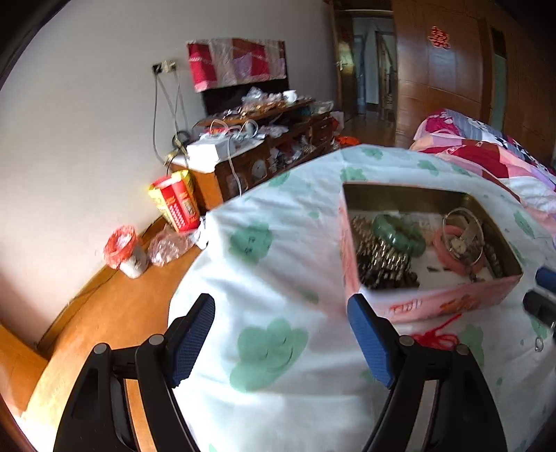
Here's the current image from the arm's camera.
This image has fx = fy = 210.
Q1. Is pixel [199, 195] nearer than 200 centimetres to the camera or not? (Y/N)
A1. Y

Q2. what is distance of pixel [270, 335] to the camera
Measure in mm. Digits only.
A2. 149

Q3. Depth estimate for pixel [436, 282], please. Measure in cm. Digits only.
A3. 17.2

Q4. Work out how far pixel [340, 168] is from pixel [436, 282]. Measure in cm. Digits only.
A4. 24.4

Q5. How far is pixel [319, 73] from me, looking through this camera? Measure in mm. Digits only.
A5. 2007

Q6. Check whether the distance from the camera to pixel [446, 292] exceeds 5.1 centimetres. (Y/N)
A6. Y

